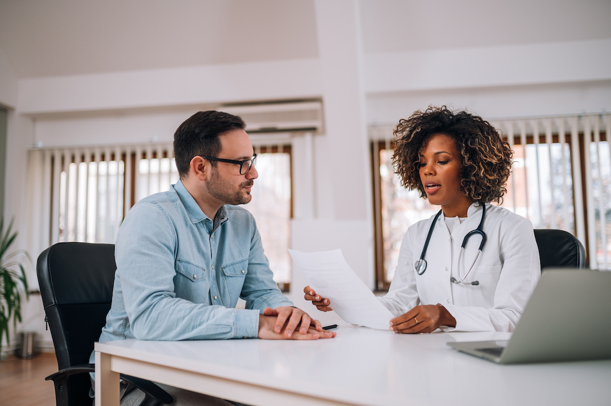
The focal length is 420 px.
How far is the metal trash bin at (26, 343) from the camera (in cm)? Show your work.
Edges: (26, 331), (26, 358)
Actual size ≈ 27.8 cm
Size in the image = 358 - 331 = 27 px
Distance = focal length × actual size / size in the image = 420 × 27.8 / 27 = 432.4 cm
